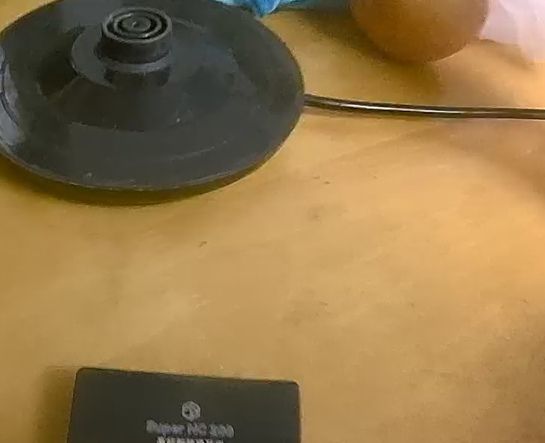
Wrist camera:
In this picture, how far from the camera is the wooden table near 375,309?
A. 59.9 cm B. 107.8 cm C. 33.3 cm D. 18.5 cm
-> D.
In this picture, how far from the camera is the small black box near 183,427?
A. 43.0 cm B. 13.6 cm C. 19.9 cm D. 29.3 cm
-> B.
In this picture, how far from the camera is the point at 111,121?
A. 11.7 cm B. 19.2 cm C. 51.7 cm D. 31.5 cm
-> B.
